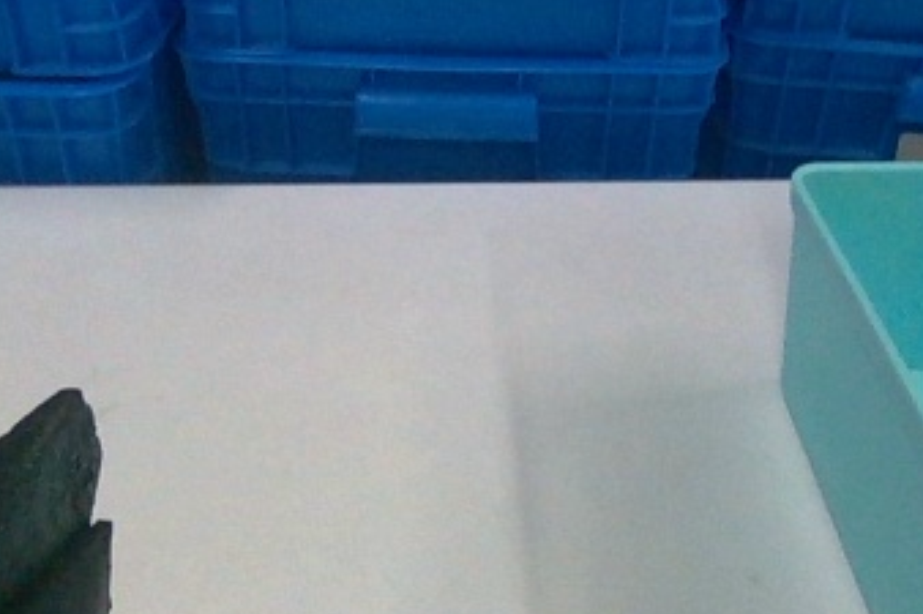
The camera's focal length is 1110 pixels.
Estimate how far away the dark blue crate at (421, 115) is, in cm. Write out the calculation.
Actual span ≈ 29.2 cm
Opposite edges: (200, 113), (702, 118)
Span in pixels = √((702 - 200)² + (118 - 113)²) = 502 px
Distance = focal length · actual span / span in pixels = 1110 · 29.2 / 502 = 64.6 cm
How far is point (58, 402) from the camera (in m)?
0.096
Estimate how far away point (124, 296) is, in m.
0.520
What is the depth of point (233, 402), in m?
0.460
